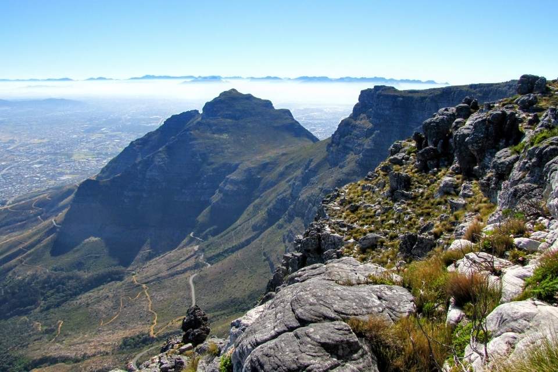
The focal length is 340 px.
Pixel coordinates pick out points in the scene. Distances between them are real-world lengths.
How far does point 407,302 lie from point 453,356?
3.12m

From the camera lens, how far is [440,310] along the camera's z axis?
33.7 feet

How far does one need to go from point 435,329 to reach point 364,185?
32209 mm

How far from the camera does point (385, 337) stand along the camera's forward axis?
9.04 metres

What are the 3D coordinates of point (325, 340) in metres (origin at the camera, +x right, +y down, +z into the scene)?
(1.22, 4.09, 9.00)

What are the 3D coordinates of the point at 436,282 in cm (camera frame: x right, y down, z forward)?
(519, 318, 1123)

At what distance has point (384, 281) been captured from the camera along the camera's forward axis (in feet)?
42.1

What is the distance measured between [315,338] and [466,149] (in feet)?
86.0

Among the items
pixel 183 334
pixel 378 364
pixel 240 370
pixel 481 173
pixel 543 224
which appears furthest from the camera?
pixel 183 334

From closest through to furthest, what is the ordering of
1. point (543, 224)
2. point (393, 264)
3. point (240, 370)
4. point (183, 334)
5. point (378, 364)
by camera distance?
point (378, 364)
point (240, 370)
point (543, 224)
point (393, 264)
point (183, 334)

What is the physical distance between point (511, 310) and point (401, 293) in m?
4.12

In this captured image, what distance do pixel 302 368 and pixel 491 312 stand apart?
4.93 metres

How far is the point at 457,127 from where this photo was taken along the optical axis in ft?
114

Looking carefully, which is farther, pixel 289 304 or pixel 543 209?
pixel 543 209

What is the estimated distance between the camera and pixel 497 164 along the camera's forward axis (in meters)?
23.3

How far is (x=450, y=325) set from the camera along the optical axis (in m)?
9.28

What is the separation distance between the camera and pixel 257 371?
901 centimetres

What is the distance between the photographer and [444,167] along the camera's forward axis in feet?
109

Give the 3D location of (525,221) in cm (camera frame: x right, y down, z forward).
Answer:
(987, 141, 1362)

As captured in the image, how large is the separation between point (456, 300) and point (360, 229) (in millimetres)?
19919

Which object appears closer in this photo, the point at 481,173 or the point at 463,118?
the point at 481,173

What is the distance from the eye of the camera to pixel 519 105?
33438mm

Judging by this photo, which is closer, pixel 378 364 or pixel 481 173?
pixel 378 364
